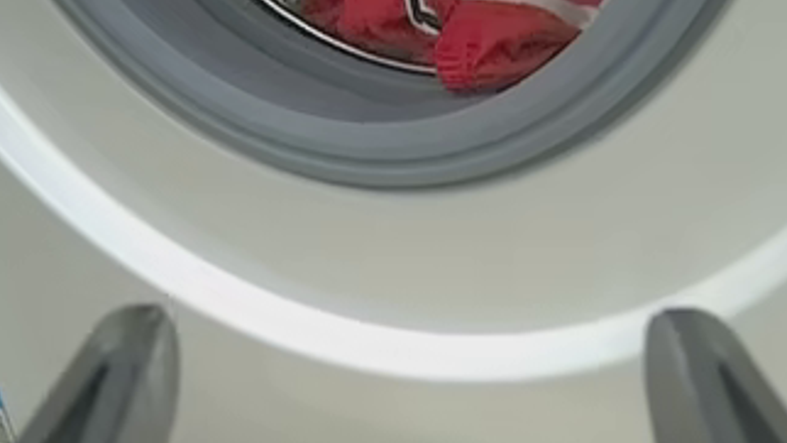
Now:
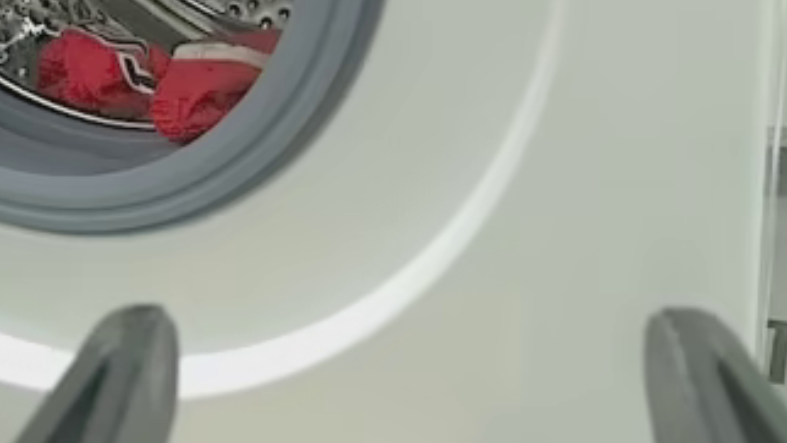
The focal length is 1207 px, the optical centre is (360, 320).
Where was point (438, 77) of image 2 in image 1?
out of view
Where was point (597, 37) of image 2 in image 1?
out of view
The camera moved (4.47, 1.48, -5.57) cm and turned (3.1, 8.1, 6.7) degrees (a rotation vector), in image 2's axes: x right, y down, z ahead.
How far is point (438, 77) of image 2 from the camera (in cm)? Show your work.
In image 1: out of view, so can't triangulate
Estimated depth ≈ 42.9 cm
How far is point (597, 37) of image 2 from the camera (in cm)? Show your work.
In image 1: out of view, so can't triangulate
Estimated depth ≈ 38.7 cm
